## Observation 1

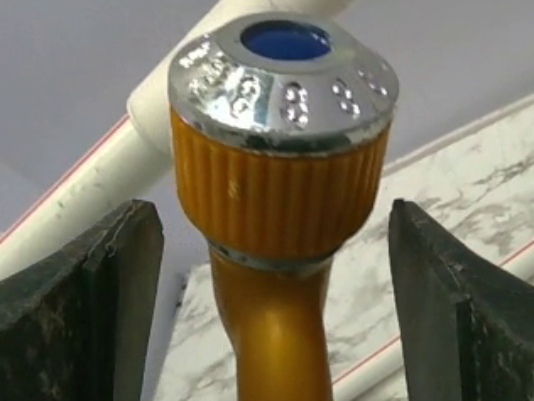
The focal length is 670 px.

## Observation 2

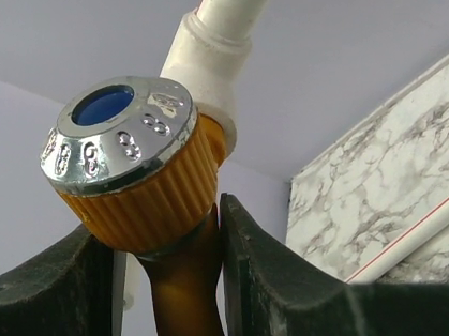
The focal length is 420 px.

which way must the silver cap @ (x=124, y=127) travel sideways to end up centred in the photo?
Right
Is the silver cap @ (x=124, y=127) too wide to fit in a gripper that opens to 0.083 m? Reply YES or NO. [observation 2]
NO
